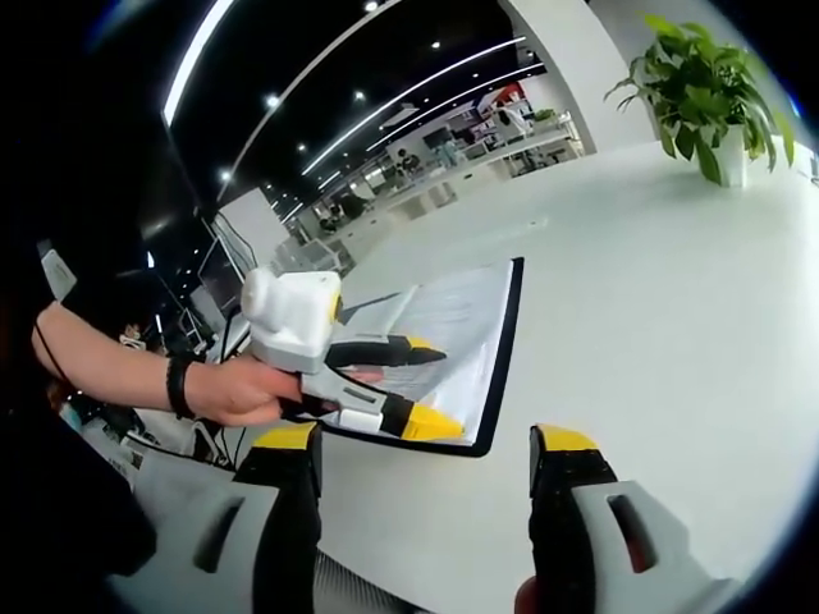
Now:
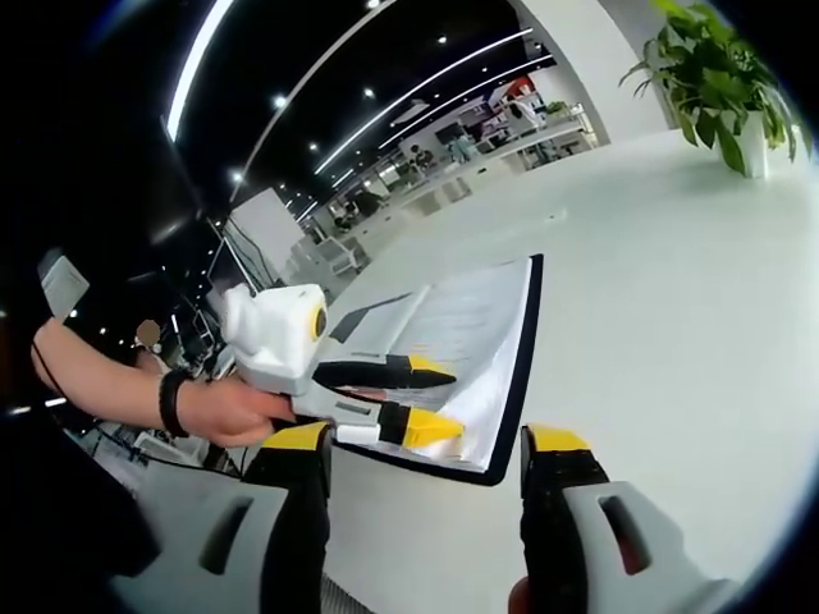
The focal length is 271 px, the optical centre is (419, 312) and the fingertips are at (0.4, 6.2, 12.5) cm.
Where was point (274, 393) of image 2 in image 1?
[288, 371]
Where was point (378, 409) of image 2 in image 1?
[383, 400]
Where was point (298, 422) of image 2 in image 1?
[301, 406]
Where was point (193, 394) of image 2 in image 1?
[202, 374]
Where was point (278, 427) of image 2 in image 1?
[283, 409]
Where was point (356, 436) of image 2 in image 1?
[358, 422]
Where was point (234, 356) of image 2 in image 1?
[244, 341]
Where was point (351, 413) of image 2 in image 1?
[356, 399]
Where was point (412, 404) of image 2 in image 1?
[412, 395]
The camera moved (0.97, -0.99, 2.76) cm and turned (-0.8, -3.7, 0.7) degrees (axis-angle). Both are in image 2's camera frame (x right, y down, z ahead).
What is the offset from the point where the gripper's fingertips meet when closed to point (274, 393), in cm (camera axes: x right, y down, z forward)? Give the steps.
In image 1: (288, 371)
Lens distortion: too large to triangulate
Depth by eye ≈ 18.1 cm
Right of the camera ≈ -11.2 cm
Down from the camera ≈ 6.2 cm
Offset = (right, down, depth) - fingertips = (-11.2, 6.2, 18.1) - (0.4, 6.2, 12.5) = (-11.6, 0.0, 5.6) cm
Between the fingers? no
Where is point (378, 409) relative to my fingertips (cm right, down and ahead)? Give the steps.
In image 1: (383, 400)
Lens distortion: too large to triangulate
Depth by eye ≈ 19.0 cm
Right of the camera ≈ -3.1 cm
Down from the camera ≈ 7.2 cm
Offset = (right, down, depth) - fingertips = (-3.1, 7.2, 19.0) - (0.4, 6.2, 12.5) = (-3.5, 1.0, 6.5) cm
Between the fingers? no
